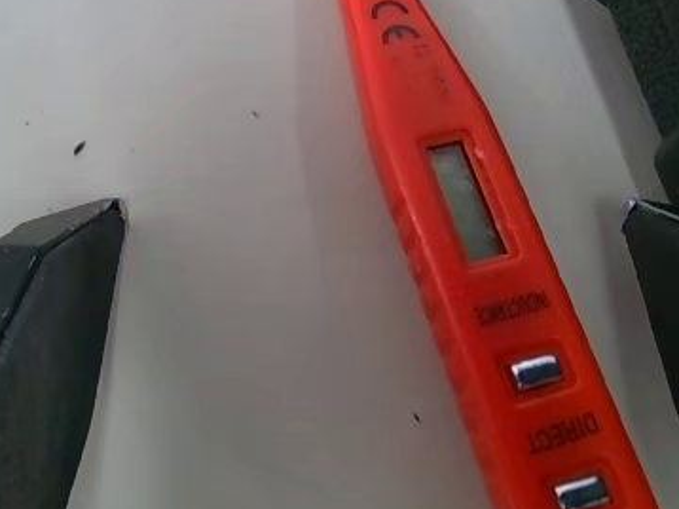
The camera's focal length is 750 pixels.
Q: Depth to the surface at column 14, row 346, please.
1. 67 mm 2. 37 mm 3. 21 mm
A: 1
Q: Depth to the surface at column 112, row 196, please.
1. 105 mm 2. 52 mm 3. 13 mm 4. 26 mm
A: 1
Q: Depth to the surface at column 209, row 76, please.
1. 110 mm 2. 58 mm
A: 1
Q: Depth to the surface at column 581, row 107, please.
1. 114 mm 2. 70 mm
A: 1
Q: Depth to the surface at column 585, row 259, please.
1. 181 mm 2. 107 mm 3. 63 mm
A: 2
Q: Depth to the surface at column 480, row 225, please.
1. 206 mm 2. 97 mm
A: 2
